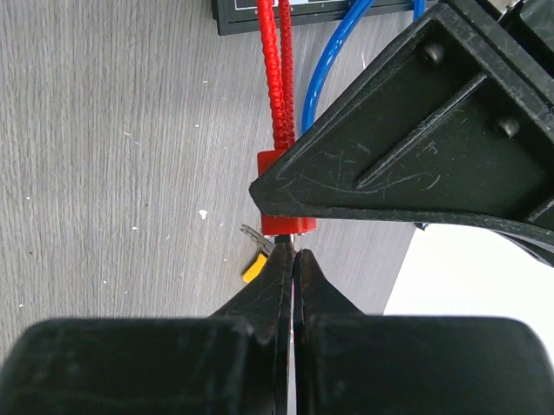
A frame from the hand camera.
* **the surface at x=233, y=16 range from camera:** 0.263 m
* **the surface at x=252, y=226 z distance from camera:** 0.401 m
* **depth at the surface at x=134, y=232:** 0.309 m
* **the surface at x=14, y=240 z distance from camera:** 0.251 m
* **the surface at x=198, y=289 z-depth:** 0.385 m
